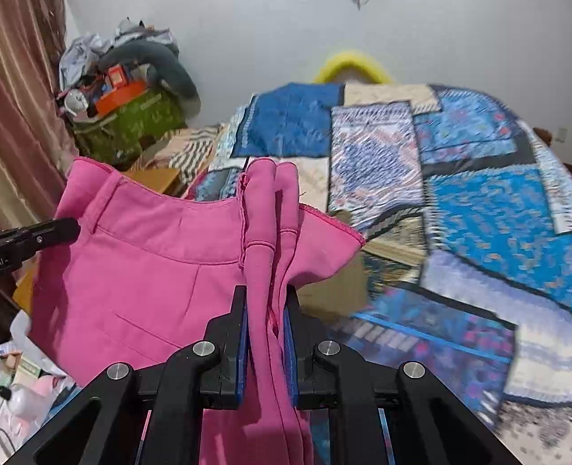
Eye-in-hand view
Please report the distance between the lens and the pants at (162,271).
about 0.168 m

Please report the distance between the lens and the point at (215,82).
about 1.376 m

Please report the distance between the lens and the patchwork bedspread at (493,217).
about 0.266 m

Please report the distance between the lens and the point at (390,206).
about 0.361 m

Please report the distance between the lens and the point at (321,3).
about 0.940 m

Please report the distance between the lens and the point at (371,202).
about 0.426 m

